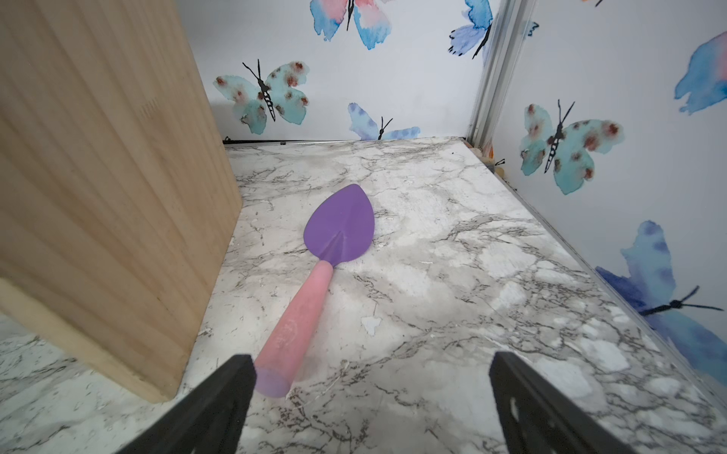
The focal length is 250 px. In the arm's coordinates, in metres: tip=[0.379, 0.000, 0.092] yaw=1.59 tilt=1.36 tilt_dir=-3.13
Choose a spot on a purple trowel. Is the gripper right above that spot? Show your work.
Purple trowel: at (339, 227)
Going straight down, the gripper lands at: (360, 440)
Gap right in the image ≈ -0.026 m
Gap up in the image ≈ 0.165 m
Image right, in the arm's axes = (cos(yaw), sin(yaw)) = (cos(1.59), sin(1.59)) = (-0.019, 1.000)
Image up, in the arm's axes = (-sin(yaw), cos(yaw)) = (-1.000, -0.019)
Move = gap right · image right + gap up · image up = -0.026 · (-0.019, 1.000) + 0.165 · (-1.000, -0.019) = (-0.165, -0.029) m
Goal = tip + move = (0.379, 0.000) + (-0.165, -0.029) = (0.214, -0.029) m
Distance to move = √((-0.165)² + (-0.029)²) = 0.168 m
Lined up (within 0.02 m)? 0.168 ≥ 0.02, so no
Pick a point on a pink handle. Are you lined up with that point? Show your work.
Pink handle: at (278, 360)
Going straight down, the gripper lands at: (360, 440)
Gap right in the image ≈ -0.049 m
Gap up in the image ≈ 0.025 m
Image right, in the arm's axes = (cos(yaw), sin(yaw)) = (cos(1.59), sin(1.59)) = (-0.019, 1.000)
Image up, in the arm's axes = (-sin(yaw), cos(yaw)) = (-1.000, -0.019)
Move = gap right · image right + gap up · image up = -0.049 · (-0.019, 1.000) + 0.025 · (-1.000, -0.019) = (-0.024, -0.049) m
Goal = tip + move = (0.379, 0.000) + (-0.024, -0.049) = (0.355, -0.049) m
Distance to move = √((-0.024)² + (-0.049)²) = 0.055 m
Lined up (within 0.02 m)? 0.055 ≥ 0.02, so no
